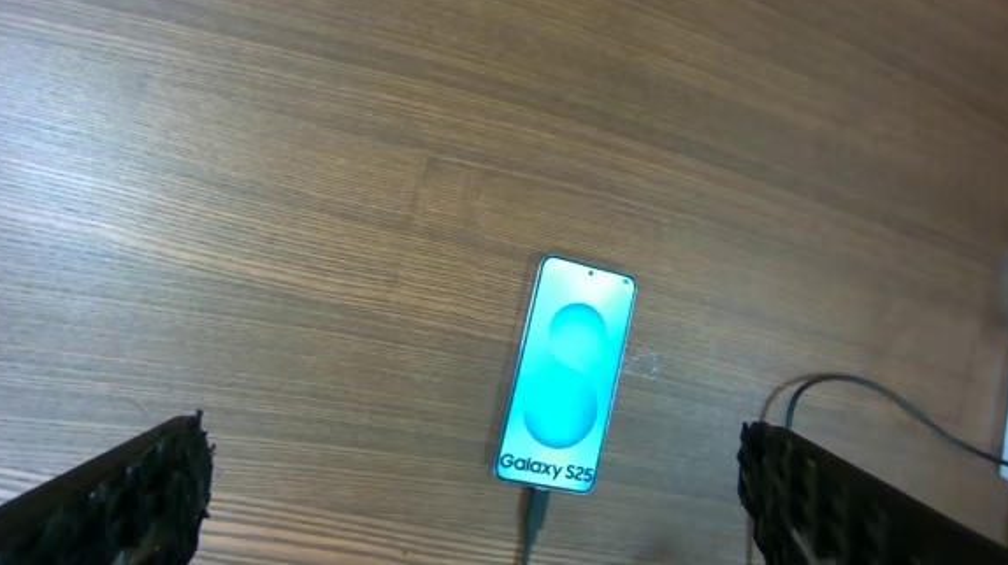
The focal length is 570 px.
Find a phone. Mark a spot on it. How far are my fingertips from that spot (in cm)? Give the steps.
Where the fingertips would meet: at (480, 451), depth ≈ 9.5 cm
Phone: at (583, 295), depth ≈ 37.6 cm
Ahead = object depth - fingertip depth = 37.6 - 9.5 = 28.1 cm
Right of the fingertips ≈ 6.5 cm
Down from the fingertips ≈ -0.4 cm
Straight-line distance = sqrt(ahead^2 + right^2 + down^2) = sqrt(28.1^2 + 6.5^2 + (-0.4)^2) = 28.8 cm
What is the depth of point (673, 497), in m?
0.395
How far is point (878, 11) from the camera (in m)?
0.466
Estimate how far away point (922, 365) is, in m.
0.460
